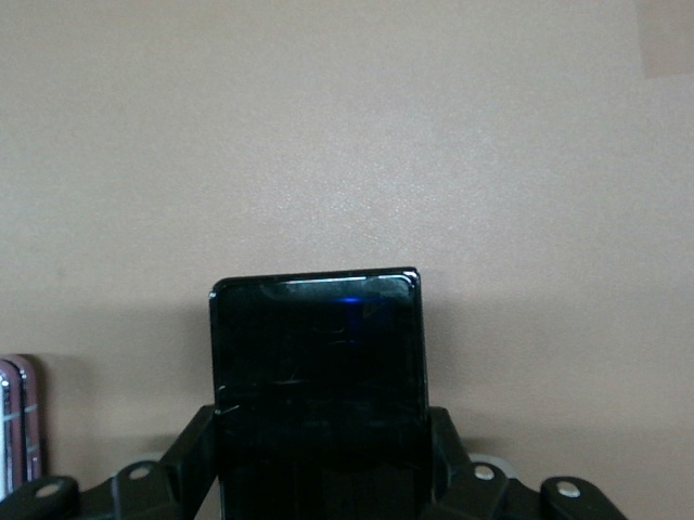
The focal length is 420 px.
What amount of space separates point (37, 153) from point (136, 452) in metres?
0.113

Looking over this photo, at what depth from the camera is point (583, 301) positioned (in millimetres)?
149

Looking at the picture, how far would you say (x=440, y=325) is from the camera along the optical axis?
14.9 cm

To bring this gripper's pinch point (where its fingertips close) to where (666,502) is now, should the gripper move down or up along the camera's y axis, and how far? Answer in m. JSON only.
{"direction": "down", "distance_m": 0.022}

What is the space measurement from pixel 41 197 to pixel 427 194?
138 millimetres

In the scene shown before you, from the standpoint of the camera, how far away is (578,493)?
9.7 cm

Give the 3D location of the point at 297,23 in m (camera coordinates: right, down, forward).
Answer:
(-0.019, -0.086, 0.149)

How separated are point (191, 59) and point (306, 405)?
0.127 meters

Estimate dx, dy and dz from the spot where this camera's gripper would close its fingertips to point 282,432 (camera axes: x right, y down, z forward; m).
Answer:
(-0.012, -0.008, -0.029)

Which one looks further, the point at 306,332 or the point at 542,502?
the point at 306,332

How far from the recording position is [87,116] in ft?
0.489

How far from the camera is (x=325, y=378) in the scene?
13.5 cm

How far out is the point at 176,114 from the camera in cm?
14.9

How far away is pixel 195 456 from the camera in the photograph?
12.9 centimetres

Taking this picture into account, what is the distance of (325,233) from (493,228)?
6.0 centimetres

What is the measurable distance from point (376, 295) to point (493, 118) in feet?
0.251

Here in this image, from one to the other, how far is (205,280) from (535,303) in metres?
0.118

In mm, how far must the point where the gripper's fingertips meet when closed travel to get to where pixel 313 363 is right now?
42

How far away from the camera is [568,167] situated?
14.9 cm

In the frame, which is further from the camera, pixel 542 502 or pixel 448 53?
pixel 448 53

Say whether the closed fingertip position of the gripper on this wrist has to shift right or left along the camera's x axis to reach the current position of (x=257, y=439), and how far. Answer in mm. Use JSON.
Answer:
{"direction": "left", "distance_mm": 20}

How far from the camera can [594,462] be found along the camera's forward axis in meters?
0.149

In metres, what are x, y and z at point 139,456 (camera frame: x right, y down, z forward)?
(-0.074, 0.067, 0.146)

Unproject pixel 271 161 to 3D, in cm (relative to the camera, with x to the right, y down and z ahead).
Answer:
(-2.8, -3.7, 14.9)

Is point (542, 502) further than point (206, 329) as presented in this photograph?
No
